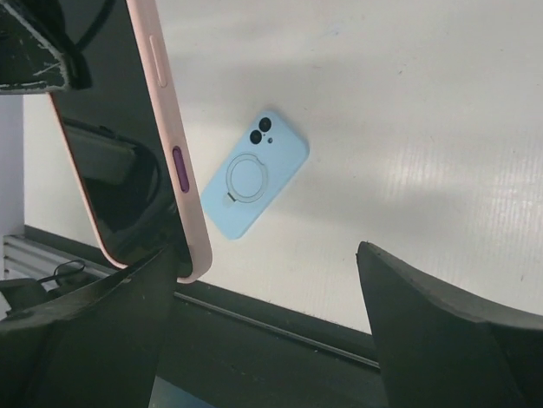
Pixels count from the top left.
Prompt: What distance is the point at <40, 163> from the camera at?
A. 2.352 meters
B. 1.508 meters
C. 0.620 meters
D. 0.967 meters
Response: C

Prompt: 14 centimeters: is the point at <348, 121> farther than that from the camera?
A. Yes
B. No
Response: A

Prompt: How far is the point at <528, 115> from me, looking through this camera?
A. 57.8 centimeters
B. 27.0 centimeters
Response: B

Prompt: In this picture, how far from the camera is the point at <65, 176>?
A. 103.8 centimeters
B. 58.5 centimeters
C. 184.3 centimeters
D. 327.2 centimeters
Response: B

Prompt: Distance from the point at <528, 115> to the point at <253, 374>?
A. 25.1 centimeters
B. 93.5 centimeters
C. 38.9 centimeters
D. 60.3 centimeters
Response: C

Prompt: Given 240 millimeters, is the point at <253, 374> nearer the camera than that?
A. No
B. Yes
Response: A

